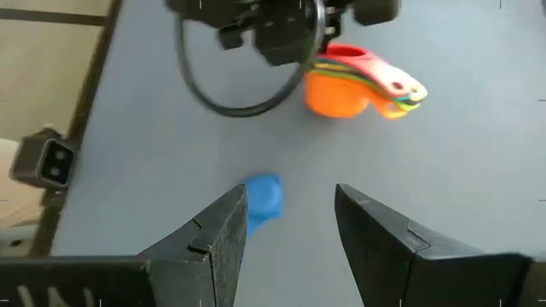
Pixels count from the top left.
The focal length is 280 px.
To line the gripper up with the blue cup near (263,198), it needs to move 2.0 cm to the left.
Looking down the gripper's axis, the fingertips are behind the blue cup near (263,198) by 18.1 cm.
